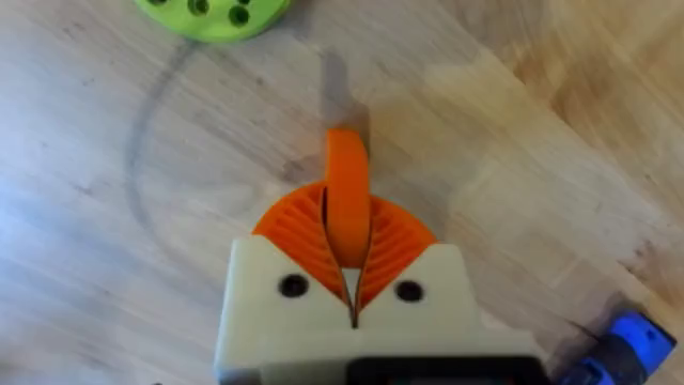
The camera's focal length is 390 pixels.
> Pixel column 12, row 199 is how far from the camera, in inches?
The depth is 9.3 inches.
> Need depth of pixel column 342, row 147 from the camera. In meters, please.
Its depth is about 0.202 meters.
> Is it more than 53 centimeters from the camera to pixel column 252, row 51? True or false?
false
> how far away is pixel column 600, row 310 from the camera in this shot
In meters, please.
Around 0.316 meters.
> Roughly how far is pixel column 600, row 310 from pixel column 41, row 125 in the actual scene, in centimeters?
Just about 41.3 centimeters.
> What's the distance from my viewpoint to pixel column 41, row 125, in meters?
Around 0.221 meters.
